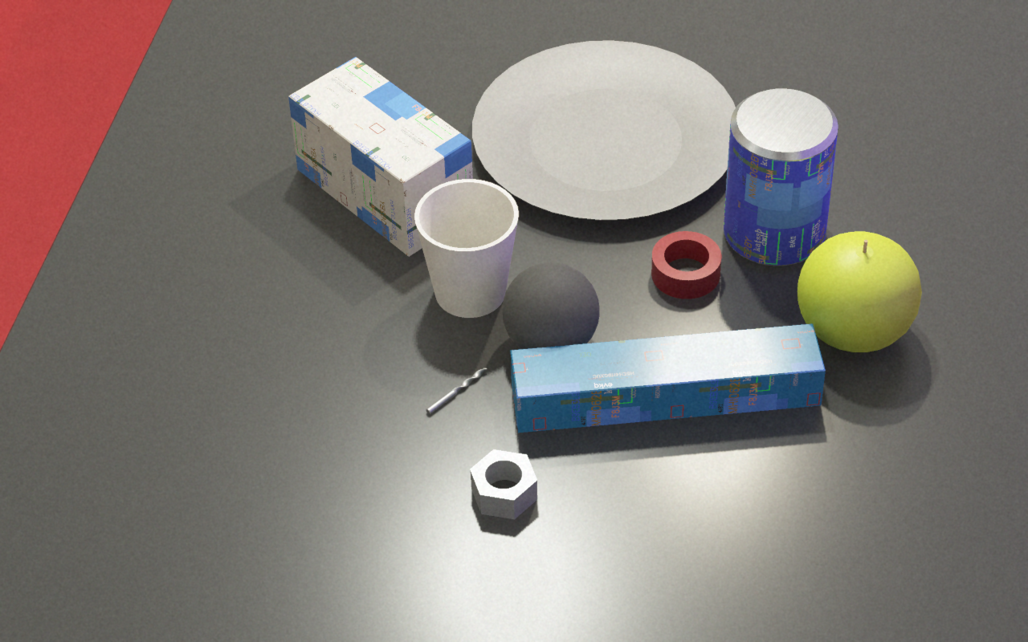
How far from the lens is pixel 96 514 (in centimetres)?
145.5

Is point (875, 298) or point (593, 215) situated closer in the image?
point (875, 298)

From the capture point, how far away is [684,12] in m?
1.796

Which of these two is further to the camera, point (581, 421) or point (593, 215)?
point (593, 215)

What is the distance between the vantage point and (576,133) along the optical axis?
5.555 feet

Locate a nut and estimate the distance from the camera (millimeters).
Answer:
[499, 471], 1461 millimeters

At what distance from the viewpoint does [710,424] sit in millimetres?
1497

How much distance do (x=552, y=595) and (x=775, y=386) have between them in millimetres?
214

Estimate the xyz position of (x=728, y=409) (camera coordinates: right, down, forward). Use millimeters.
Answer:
(144, 60, 1499)

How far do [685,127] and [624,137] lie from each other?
0.155 ft

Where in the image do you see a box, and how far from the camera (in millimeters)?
[375,148], 1582 millimeters

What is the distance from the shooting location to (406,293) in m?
1.587

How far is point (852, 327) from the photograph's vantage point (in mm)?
1492

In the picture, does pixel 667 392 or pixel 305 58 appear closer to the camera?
pixel 667 392

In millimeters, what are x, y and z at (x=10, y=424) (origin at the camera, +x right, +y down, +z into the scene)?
(-341, 70, 1510)

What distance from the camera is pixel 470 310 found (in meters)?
1.562

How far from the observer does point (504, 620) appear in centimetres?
139.0

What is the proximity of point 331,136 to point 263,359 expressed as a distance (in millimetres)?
175

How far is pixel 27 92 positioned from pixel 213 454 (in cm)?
149.3
